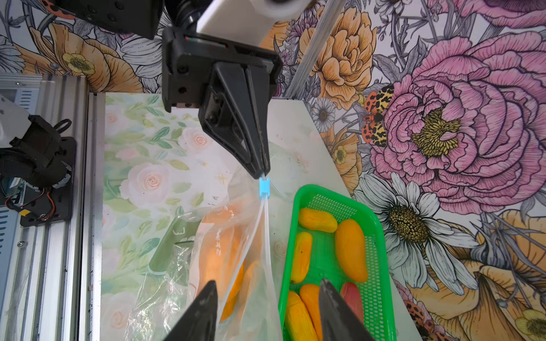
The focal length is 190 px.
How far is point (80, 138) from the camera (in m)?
0.462
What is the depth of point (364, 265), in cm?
48.9
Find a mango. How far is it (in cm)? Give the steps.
Pixel: (349, 238)
Edges: (336, 252), (365, 250)
Apparent size = sqrt((365 - 336)**2 + (252 - 250)**2) = 29 px
Actual size ~ 7.4 cm
Distance = focal length * actual size / apparent size = 190 * 7.4 / 29 = 48.5 cm
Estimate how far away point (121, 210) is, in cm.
42.4
